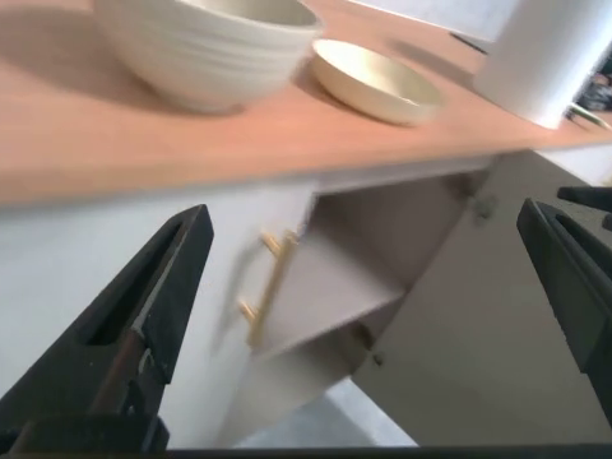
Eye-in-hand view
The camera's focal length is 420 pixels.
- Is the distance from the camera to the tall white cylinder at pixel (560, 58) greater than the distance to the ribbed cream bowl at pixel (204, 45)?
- Yes
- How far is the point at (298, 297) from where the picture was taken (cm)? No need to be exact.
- Somewhere near 66 centimeters.
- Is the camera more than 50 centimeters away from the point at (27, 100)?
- No
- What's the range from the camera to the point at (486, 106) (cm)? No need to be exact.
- Roughly 55 centimeters from the viewpoint.
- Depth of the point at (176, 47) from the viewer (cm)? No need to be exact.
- Around 22 centimeters.
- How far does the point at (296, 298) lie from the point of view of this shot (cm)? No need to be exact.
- 66 centimeters.
